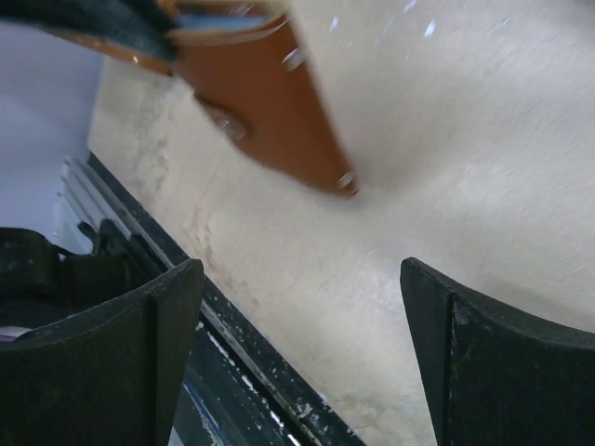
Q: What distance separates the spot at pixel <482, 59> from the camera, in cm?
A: 18.0 centimetres
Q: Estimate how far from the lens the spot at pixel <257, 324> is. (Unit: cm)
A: 28.4 centimetres
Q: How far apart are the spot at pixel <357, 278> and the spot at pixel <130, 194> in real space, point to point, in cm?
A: 33.5 centimetres
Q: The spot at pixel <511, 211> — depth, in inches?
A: 6.7 inches
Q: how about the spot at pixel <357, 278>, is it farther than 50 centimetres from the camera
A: No
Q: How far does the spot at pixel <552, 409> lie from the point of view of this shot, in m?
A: 0.062 metres
